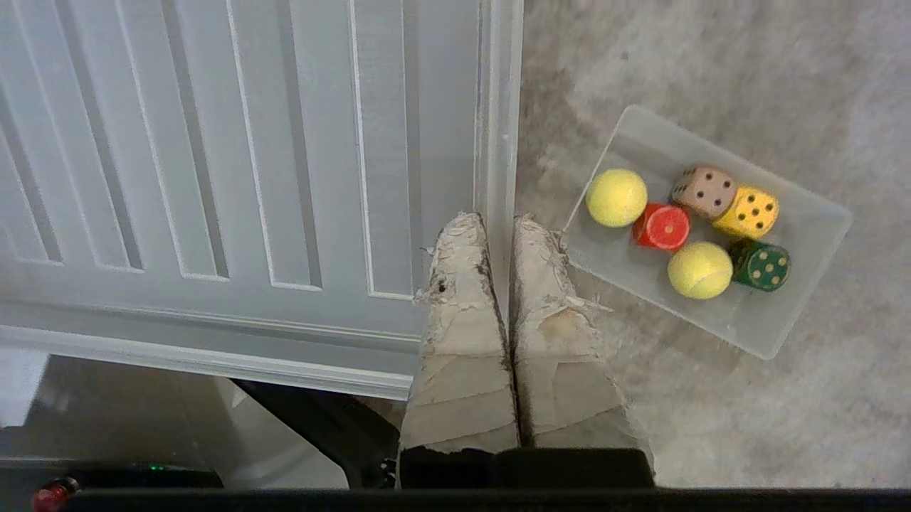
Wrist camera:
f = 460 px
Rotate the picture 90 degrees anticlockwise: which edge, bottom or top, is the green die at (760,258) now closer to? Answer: top
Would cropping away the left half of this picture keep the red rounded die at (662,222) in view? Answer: yes
